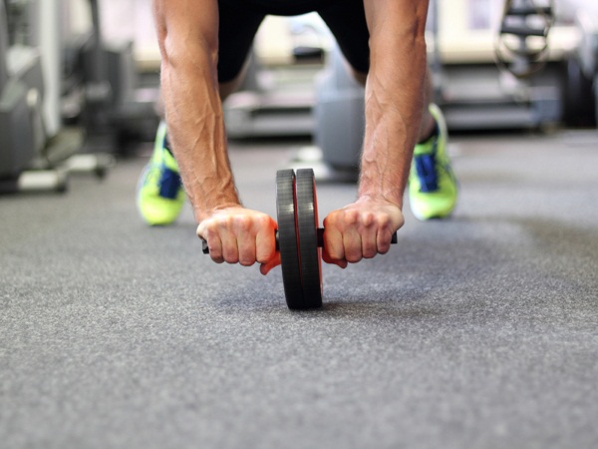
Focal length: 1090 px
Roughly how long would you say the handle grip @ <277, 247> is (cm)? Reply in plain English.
26 cm, roughly.
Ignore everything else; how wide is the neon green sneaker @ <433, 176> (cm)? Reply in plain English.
Something like 10 cm.
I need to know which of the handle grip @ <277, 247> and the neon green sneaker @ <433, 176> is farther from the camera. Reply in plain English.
Probably the neon green sneaker.
